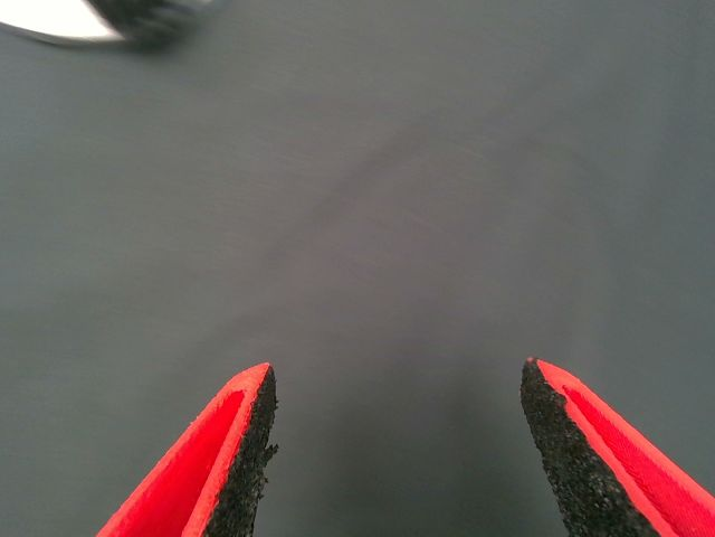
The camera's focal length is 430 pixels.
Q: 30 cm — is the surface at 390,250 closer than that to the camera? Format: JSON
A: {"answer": true}
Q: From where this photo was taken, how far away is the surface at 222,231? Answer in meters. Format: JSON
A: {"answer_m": 0.167}
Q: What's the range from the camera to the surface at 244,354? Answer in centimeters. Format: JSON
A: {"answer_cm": 16.7}
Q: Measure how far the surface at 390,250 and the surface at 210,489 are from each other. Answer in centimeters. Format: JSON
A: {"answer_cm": 12.3}
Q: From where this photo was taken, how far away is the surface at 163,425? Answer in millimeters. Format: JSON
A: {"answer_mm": 163}
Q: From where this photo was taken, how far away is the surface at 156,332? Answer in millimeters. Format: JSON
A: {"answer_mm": 164}
